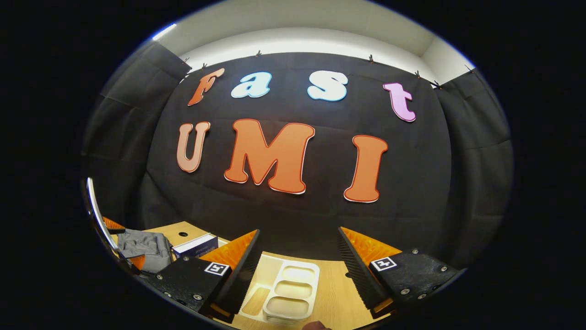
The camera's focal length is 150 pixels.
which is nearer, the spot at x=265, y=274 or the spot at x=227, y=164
The spot at x=265, y=274.
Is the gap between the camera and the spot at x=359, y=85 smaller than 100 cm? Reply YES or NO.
YES.
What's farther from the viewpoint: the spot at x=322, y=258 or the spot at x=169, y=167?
The spot at x=169, y=167.
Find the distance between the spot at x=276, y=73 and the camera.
61.2 cm.
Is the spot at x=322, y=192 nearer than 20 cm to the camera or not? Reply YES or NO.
NO.
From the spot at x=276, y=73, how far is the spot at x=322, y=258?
108.3 cm.
